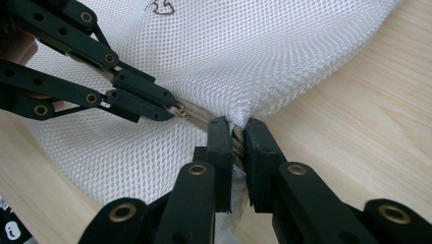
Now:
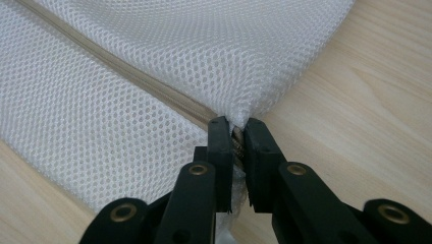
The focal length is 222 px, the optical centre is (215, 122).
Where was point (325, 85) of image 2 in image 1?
[354, 123]
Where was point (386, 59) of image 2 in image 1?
[416, 100]
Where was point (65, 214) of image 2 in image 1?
hidden
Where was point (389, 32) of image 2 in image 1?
[418, 74]
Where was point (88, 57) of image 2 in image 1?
hidden
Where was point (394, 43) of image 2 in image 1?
[424, 84]
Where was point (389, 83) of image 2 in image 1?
[420, 124]
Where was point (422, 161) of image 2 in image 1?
out of view
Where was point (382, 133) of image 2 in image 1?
[415, 173]
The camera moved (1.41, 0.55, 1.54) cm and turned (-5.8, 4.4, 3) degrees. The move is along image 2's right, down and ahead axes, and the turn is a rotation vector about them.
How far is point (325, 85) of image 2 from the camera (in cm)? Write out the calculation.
In image 1: (354, 123)
Lens distortion: small
Without the rotation = (354, 123) rotated by (5.8, -4.4, -3) degrees = (331, 94)
Parallax in y = 94 − 85 = 9 px, too small to triangulate
Depth ≈ 18.3 cm
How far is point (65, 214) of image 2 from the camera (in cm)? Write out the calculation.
In image 1: hidden, so can't triangulate
Depth ≈ 16.0 cm
